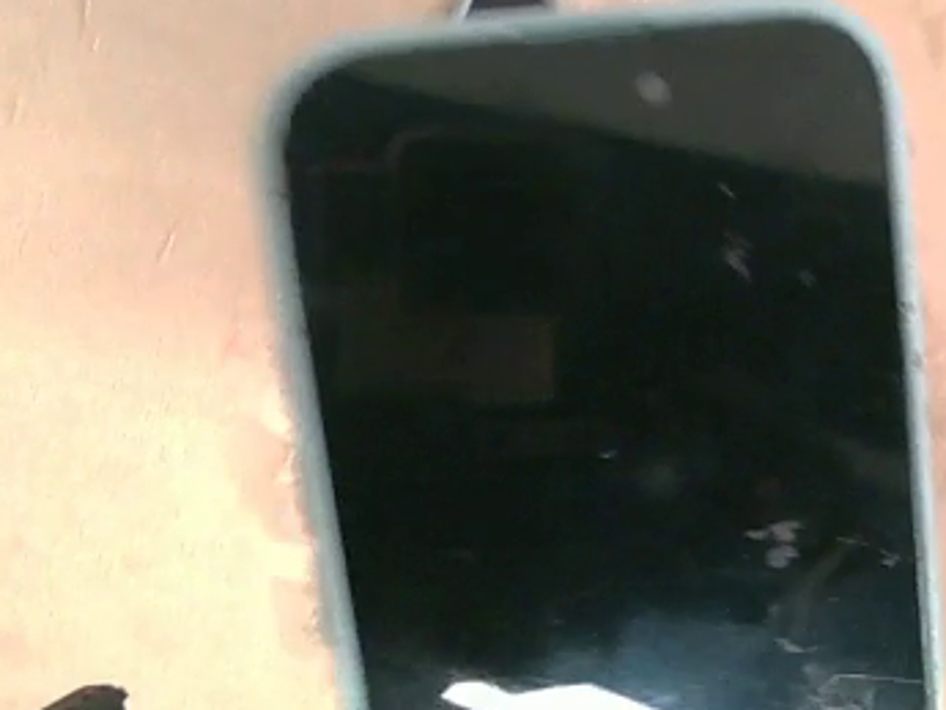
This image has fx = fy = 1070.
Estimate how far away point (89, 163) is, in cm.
27.3
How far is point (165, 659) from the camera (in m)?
0.272
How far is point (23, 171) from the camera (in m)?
0.264
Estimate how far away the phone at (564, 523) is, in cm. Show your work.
Real size ≈ 7.0 cm
Opposite edges: (322, 542), (924, 495)
Size in the image = √((924 - 322)² + (542 - 495)²) = 604 px
Distance = focal length × real size / size in the image = 1070 × 7.0 / 604 = 12.4 cm
